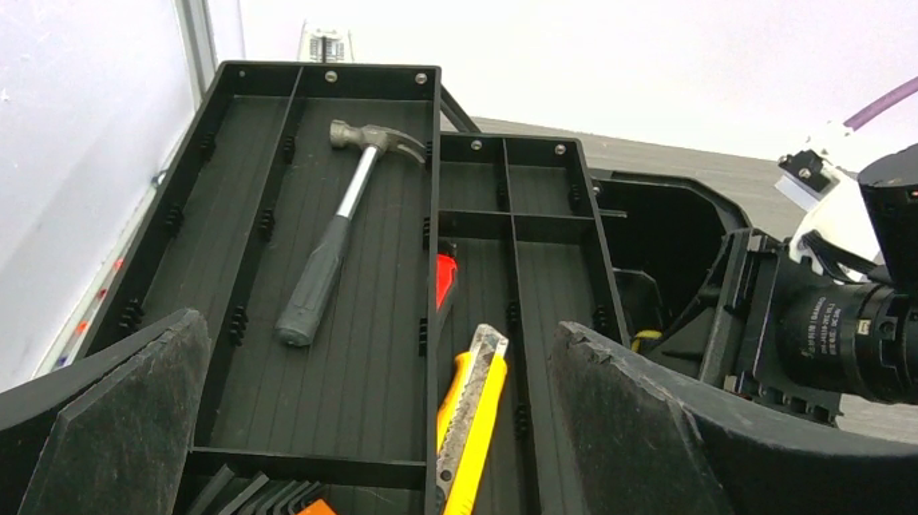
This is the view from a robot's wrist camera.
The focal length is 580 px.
With y growing downward, would a filter keeping objects whose y is greater than the y of the hammer at (x=376, y=138) keep the yellow utility knife at (x=467, y=412)?
=> yes
Of the gripper's left or right sides in the wrist camera view, which one has the yellow utility knife at (x=467, y=412)?
=> right
